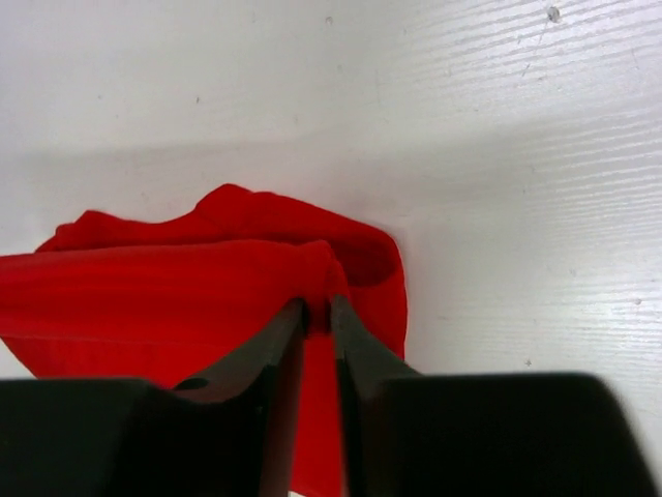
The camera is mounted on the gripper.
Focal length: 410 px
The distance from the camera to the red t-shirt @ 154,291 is 19.6 centimetres.
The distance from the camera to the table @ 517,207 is 18.0 centimetres.
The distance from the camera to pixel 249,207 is 22.8 centimetres.
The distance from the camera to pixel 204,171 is 23.8 centimetres.
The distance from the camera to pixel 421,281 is 20.8 centimetres.
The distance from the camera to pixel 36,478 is 3.0 centimetres.
